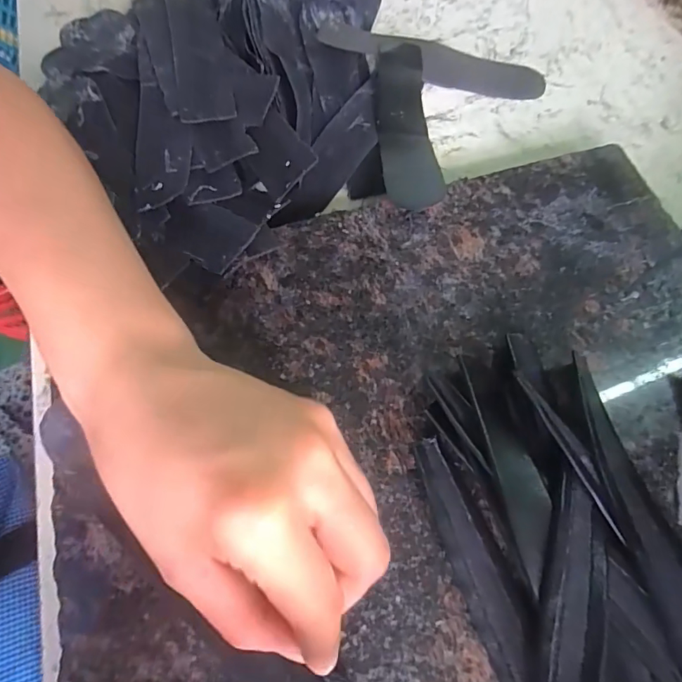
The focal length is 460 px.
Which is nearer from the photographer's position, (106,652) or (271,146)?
(106,652)

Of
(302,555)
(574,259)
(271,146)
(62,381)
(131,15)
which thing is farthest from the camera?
(131,15)

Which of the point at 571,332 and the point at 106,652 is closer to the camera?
the point at 106,652

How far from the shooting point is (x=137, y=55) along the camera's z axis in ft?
1.129

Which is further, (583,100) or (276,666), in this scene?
(583,100)

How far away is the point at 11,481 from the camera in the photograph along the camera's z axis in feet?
1.044

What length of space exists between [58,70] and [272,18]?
6.69 inches

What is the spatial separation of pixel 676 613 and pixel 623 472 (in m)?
0.053

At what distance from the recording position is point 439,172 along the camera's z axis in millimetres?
309

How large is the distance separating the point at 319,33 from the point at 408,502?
13.72 inches

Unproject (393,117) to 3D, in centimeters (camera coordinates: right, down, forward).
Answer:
(3.8, -16.2, 32.6)

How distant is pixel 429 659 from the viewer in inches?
7.48

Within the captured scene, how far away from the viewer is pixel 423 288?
25.4 cm

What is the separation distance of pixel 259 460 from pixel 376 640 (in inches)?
4.20

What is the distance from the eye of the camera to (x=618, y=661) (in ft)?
0.567

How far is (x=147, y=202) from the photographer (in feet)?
0.895

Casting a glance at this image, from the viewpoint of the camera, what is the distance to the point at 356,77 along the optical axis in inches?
13.48

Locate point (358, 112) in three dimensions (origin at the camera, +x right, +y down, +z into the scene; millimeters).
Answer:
(13, -165, 325)

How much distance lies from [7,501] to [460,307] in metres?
0.315

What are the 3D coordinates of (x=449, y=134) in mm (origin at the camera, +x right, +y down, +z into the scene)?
(79, -150, 326)

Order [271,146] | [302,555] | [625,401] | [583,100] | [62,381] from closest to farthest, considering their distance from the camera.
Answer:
[302,555] < [62,381] < [625,401] < [271,146] < [583,100]

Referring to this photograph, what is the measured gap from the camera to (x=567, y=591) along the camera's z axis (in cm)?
17.9

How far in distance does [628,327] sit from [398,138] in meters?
0.195
